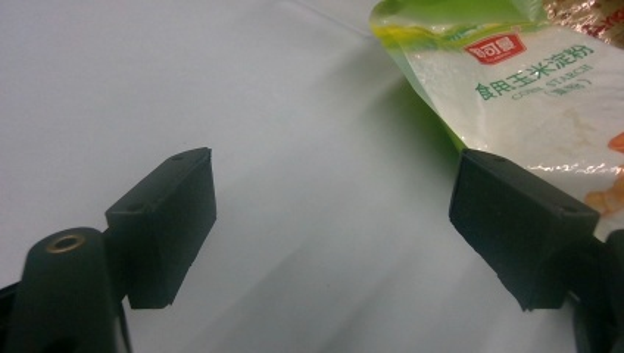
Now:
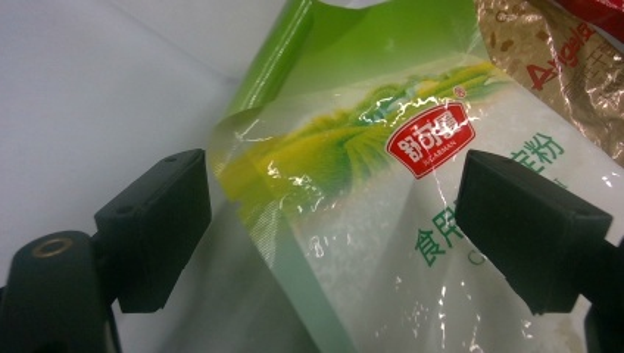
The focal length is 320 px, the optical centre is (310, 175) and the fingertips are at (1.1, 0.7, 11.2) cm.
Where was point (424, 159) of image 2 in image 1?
[487, 58]
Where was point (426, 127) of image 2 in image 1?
[490, 44]
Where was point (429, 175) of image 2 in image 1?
[489, 65]
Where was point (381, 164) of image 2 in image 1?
[457, 51]
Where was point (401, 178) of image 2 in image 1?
[470, 60]
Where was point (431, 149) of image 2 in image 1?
[493, 55]
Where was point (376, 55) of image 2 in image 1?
[456, 11]
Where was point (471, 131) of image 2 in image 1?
[523, 47]
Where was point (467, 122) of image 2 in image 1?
[520, 43]
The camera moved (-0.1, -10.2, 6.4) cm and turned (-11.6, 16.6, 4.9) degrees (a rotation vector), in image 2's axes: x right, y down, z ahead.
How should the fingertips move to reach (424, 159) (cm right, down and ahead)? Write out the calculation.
Match in image 1: (487, 58)
Lens distortion: small
Without the rotation = (487, 58) rotated by (11.6, -16.6, -4.9) degrees = (378, -16)
Shift in y = -16 − 159 = -175 px
Pixels from centre = -16 − 175 = -191 px
Depth = (focal length × move down − pixels from centre × move ahead) ÷ shift = (320 × (-10.2) − (-191) × 6.4) ÷ (-175) = (-3264 − (-1222.4)) ÷ (-175) = -2041.6 ÷ (-175) = 11.7 cm
Right of the camera = (x − centre x) × depth ÷ focal length = (424 − 310) × 11.7 ÷ 320 = 4.2 cm
Down from the camera = (y − centre y) × depth ÷ focal length = (159 − 175) × 11.7 ÷ 320 = -0.6 cm
From the fingertips = (right, down, depth) − fingertips = (4.2, -0.6, 11.7) − (1.1, 0.7, 11.2) = (3.1, -1.3, 0.5) cm
Between the fingers? maybe
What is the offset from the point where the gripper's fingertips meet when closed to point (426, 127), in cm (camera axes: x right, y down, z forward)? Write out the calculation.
Match in image 1: (490, 44)
Lens distortion: small
Without the rotation = (490, 44) rotated by (11.6, -16.6, -4.9) degrees = (381, -31)
Shift in y = -31 − 127 = -158 px
Pixels from centre = -31 − 175 = -206 px
Depth = (focal length × move down − pixels from centre × move ahead) ÷ shift = (320 × (-10.2) − (-206) × 6.4) ÷ (-158) = (-3264 − (-1318.4)) ÷ (-158) = -1945.6 ÷ (-158) = 12.3 cm
Right of the camera = (x − centre x) × depth ÷ focal length = (426 − 310) × 12.3 ÷ 320 = 4.5 cm
Down from the camera = (y − centre y) × depth ÷ focal length = (127 − 175) × 12.3 ÷ 320 = -1.8 cm
From the fingertips = (right, down, depth) − fingertips = (4.5, -1.8, 12.3) − (1.1, 0.7, 11.2) = (3.4, -2.5, 1.1) cm
Between the fingers? no
